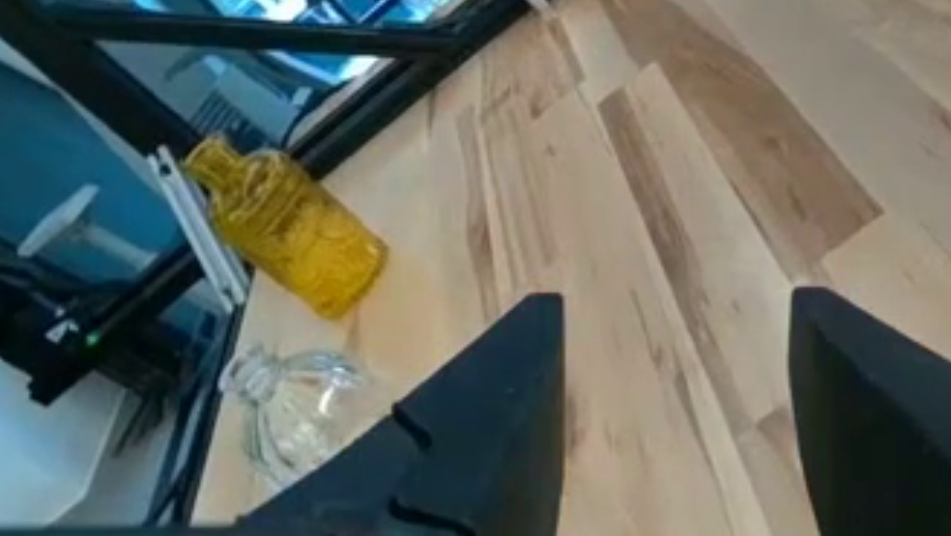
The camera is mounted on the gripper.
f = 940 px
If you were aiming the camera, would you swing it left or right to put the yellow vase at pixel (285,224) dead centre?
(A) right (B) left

B

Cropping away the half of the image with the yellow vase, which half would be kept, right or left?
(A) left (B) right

B

